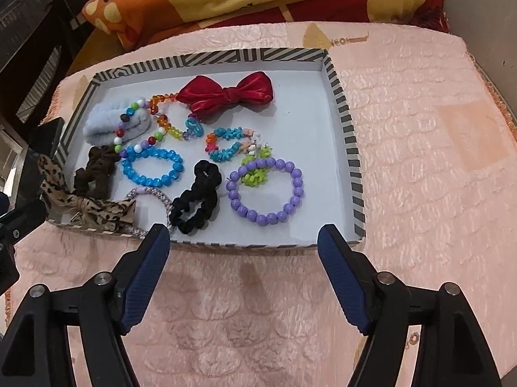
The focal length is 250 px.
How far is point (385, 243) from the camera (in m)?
0.188
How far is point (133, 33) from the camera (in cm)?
32.7
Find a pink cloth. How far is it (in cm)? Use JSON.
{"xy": [245, 327], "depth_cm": 17.1}
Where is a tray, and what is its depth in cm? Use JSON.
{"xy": [308, 126], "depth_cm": 25.5}
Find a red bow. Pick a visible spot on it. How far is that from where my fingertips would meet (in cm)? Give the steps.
Where the fingertips would meet: at (242, 230), depth ≈ 12.9 cm
Red bow: at (202, 93), depth ≈ 26.9 cm
Ahead = object depth − fingertip depth = 26.9 − 12.9 = 14.0 cm
Right of the fingertips ≈ -4.3 cm
Down from the fingertips ≈ -11.4 cm
Distance = √(ahead² + right² + down²) = √(14.0² + (-4.3)² + (-11.4)²) = 18.6 cm
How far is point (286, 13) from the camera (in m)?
0.332
